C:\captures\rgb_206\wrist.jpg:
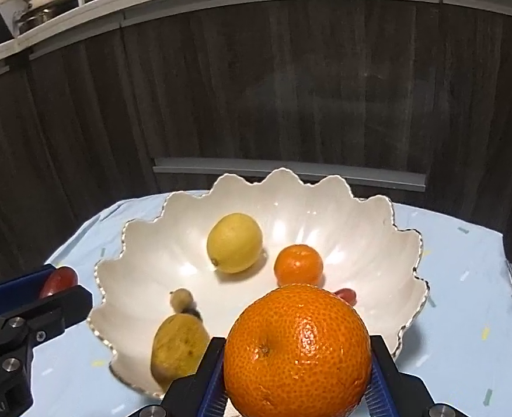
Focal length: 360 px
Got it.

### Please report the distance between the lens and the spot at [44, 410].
~24.7 centimeters.

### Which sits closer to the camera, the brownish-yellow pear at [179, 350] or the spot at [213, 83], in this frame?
The brownish-yellow pear at [179, 350].

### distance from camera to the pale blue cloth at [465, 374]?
~22.5 centimeters.

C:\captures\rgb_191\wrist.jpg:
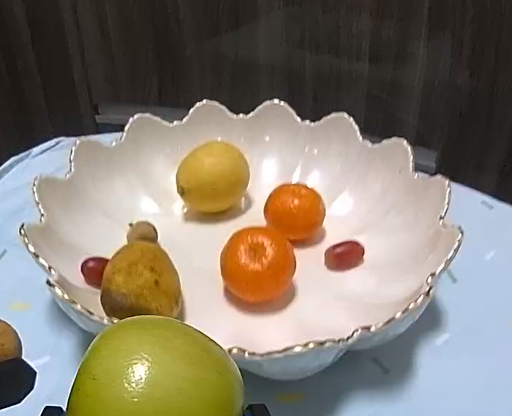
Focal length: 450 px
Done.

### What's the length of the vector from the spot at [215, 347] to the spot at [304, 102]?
~59.4 centimeters.

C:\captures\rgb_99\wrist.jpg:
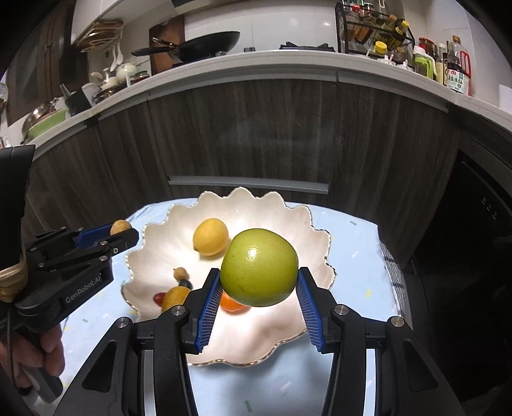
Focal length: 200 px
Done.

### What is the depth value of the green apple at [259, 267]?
~9.6 centimeters.

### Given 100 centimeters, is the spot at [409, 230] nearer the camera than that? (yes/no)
Yes.

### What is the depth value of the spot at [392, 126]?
~39.6 centimeters.

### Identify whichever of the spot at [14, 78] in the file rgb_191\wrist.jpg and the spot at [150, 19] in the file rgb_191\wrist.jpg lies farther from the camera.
The spot at [14, 78] in the file rgb_191\wrist.jpg.

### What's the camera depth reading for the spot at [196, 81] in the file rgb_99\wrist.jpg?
~44.2 centimeters.

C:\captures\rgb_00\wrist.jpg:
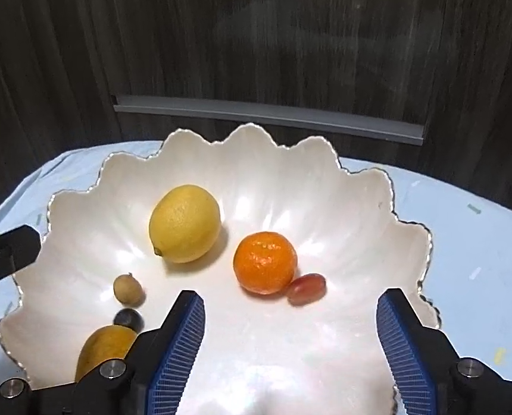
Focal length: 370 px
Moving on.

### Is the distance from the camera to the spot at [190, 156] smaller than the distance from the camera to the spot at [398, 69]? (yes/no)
Yes.

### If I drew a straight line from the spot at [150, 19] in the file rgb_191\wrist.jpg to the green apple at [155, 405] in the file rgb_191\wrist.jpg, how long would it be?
~67.8 centimeters.

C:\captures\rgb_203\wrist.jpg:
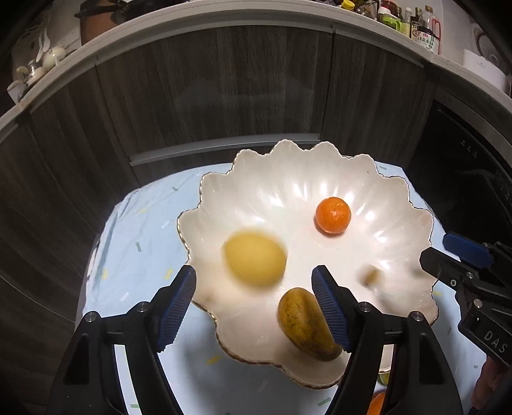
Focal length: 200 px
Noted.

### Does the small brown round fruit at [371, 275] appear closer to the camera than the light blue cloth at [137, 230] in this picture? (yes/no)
Yes.

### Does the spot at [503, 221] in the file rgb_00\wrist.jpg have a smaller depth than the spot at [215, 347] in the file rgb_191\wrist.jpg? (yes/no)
No.

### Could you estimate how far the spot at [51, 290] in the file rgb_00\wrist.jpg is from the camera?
~23.8 centimeters.

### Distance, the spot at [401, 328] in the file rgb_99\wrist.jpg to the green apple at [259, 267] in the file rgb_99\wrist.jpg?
~7.4 centimeters.

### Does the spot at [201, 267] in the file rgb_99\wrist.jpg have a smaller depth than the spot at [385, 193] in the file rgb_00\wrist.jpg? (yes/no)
No.

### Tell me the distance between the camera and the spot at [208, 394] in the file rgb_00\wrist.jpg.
~21.2 centimeters.

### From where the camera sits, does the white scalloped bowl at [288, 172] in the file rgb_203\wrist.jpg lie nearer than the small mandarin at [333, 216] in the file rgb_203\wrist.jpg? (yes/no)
No.

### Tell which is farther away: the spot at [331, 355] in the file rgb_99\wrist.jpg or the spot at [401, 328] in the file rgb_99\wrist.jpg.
The spot at [331, 355] in the file rgb_99\wrist.jpg.

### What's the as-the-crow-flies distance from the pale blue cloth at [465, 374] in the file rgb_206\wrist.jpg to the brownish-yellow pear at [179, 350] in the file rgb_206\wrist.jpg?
~22.2 centimeters.

